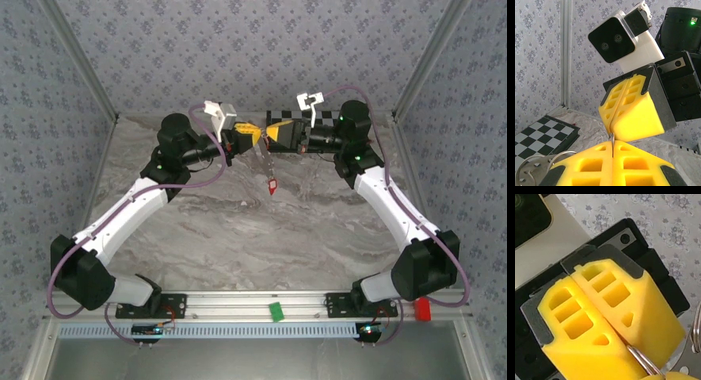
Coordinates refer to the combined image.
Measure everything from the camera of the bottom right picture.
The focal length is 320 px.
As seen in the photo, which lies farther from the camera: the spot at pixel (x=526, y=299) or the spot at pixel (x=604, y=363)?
the spot at pixel (x=526, y=299)
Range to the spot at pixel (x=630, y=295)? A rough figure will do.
0.13 m
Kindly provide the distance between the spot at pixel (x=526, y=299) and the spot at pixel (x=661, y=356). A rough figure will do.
0.08 m
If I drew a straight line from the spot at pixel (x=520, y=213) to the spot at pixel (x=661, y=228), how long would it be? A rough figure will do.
0.60 m
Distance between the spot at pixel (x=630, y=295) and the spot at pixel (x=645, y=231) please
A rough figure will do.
0.62 m
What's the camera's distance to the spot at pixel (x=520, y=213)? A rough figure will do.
0.16 m
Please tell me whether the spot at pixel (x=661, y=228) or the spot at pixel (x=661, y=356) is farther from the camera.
the spot at pixel (x=661, y=228)
